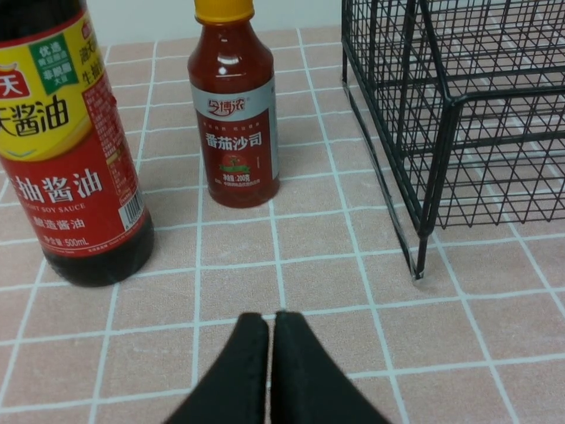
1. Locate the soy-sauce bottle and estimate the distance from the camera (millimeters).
51,153, 235 mm
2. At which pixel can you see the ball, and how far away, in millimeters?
I can't answer that: there isn't a ball in the photo.
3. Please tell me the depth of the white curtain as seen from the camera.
The camera can't see the white curtain from here.
